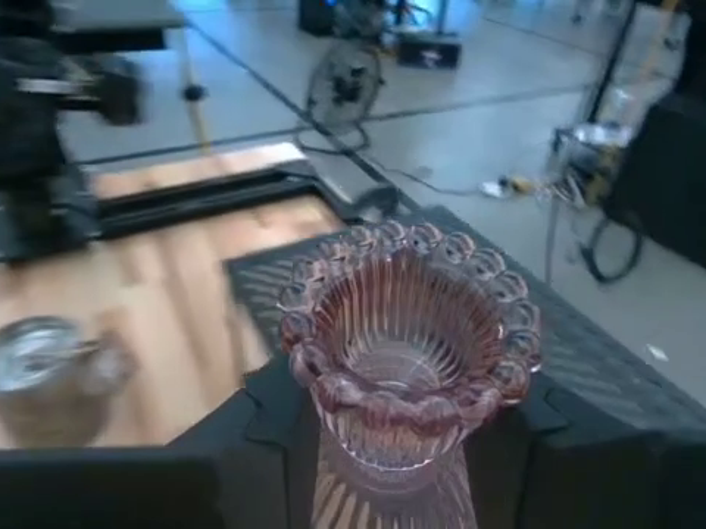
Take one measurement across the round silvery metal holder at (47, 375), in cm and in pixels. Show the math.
True size ≈ 10.9 cm
Edge pixels: (14, 324), (98, 432)
Size in pixels = √((98 − 14)² + (432 − 324)²) = 137 px
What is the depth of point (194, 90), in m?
1.192
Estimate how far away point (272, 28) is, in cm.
501.3
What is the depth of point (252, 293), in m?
0.348
